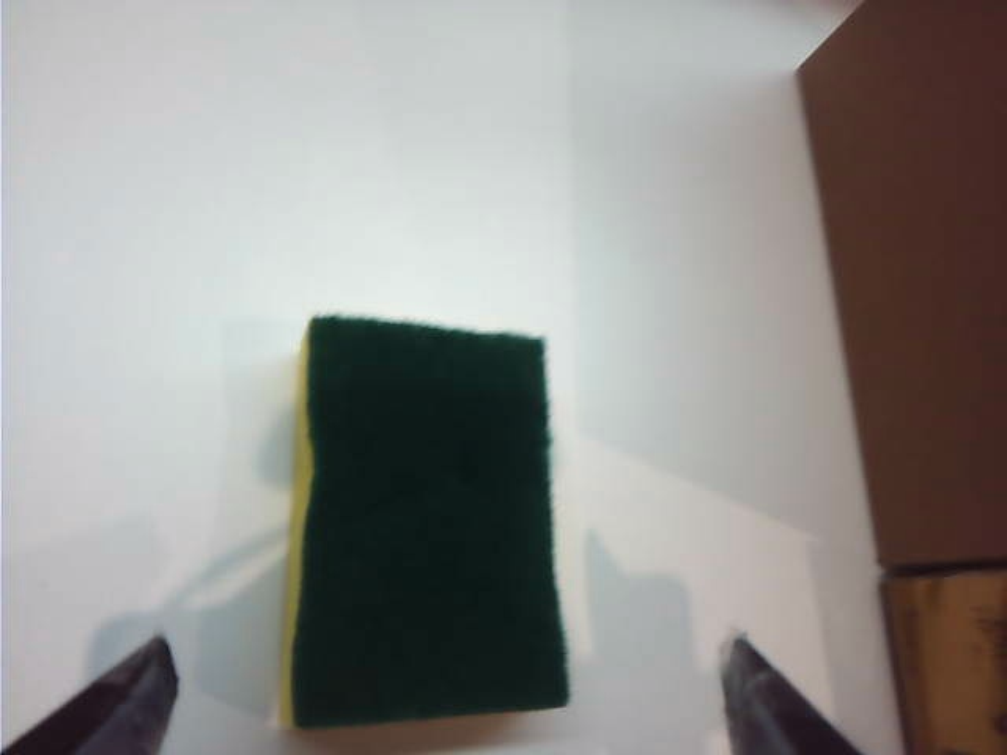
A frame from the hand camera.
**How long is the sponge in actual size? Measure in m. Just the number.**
0.101

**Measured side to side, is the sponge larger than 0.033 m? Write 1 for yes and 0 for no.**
1

